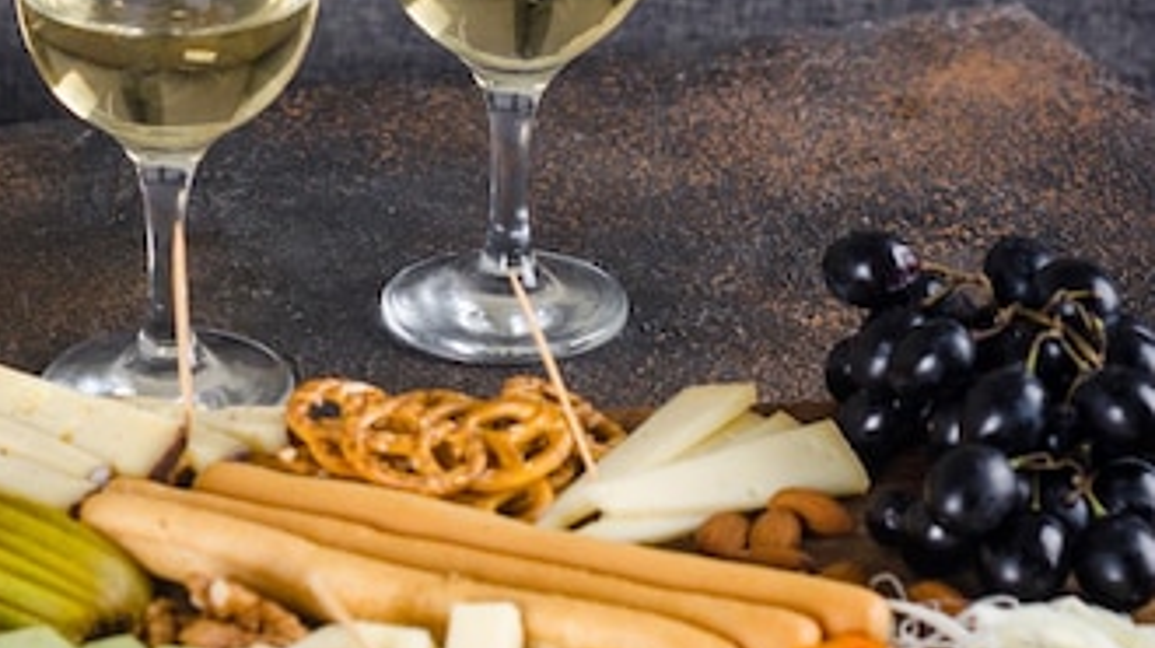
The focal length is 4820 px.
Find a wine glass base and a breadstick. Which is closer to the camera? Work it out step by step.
Wine glass base: pixel (162, 373), depth ≈ 130.1 cm
Breadstick: pixel (561, 544), depth ≈ 117.8 cm
Comparison: 117.8 < 130.1
Closer to the camera: breadstick
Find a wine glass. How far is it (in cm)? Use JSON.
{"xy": [516, 1], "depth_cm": 128.5}
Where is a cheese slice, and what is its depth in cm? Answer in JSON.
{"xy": [733, 474], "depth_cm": 121.6}
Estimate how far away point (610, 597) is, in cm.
114.9
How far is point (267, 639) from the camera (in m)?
1.140
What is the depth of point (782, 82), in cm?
148.0
